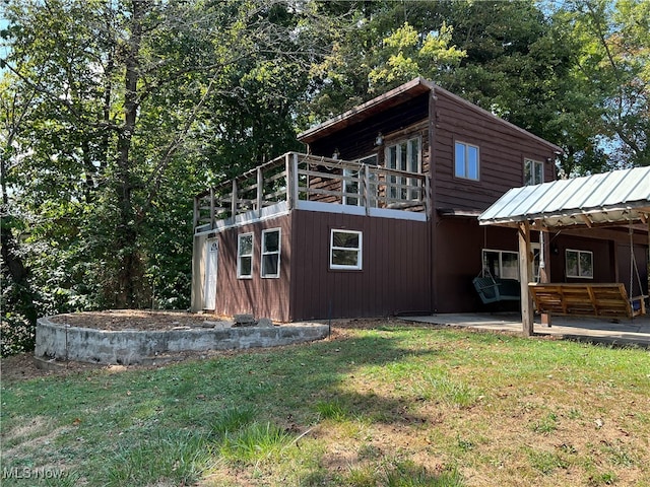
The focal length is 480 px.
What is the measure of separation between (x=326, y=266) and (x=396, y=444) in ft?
24.0

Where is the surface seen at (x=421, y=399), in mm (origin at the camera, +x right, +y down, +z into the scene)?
(871, 1401, 4270)

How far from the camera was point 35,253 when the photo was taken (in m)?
16.0

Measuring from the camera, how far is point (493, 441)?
338cm

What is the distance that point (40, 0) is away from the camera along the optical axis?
13727 mm

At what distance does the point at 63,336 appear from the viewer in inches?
350

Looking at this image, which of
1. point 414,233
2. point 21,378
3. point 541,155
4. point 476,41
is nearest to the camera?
point 21,378

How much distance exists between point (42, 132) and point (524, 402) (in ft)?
57.2

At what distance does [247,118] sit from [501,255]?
13.6m

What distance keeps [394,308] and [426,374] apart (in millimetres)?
6603

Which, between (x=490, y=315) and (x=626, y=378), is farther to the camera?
(x=490, y=315)

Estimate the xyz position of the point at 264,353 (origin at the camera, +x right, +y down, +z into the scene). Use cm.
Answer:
(-95, 174, 750)

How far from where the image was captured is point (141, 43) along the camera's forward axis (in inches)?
605

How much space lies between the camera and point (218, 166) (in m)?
21.5

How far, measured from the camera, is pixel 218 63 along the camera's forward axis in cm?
1648

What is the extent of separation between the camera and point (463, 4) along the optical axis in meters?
22.8

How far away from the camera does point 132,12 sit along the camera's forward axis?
1548cm

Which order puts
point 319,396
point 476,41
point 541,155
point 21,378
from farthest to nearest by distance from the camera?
point 476,41 > point 541,155 > point 21,378 > point 319,396

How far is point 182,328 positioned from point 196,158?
12689 millimetres

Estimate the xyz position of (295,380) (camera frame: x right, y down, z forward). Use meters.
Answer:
(-0.33, 1.52, 5.25)

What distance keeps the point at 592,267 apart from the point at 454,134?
7.69 m

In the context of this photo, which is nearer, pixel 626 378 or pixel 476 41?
pixel 626 378

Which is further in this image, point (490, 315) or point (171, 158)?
point (171, 158)
